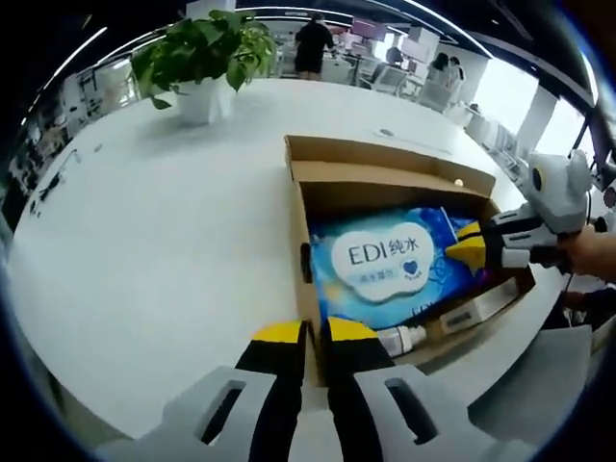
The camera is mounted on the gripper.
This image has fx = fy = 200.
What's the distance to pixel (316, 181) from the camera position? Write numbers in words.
Seventeen centimetres.
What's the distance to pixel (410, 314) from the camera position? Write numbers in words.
Sixteen centimetres.
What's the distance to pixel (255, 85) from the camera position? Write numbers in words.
Sixty-eight centimetres.
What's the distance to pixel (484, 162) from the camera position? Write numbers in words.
Fifty-nine centimetres.
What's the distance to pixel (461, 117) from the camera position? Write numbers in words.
Three hundred six centimetres.
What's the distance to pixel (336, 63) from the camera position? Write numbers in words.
Two hundred sixteen centimetres.
